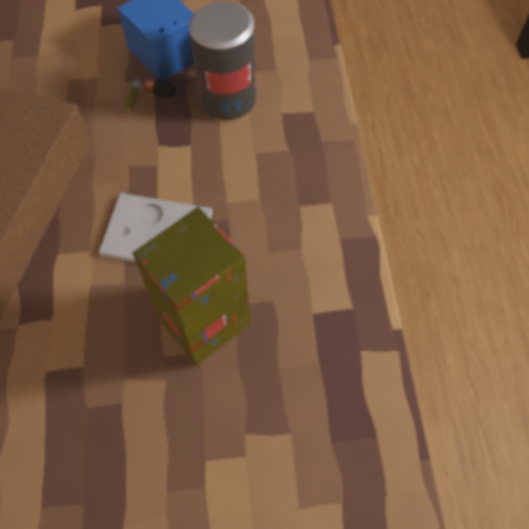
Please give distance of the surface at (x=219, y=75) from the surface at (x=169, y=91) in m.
0.097 m.
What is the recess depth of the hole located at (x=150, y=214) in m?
0.004 m.
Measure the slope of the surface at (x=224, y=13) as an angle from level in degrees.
0 deg.
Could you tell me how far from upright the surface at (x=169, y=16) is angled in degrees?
90 deg.
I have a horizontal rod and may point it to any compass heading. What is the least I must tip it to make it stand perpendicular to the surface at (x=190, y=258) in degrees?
90 deg.
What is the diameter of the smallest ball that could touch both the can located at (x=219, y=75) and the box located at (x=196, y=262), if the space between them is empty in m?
0.197 m.
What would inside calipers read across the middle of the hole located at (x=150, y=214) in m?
0.027 m.
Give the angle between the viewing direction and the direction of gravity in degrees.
26 deg.
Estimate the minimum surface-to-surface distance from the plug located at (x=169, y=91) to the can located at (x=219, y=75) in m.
0.029 m.
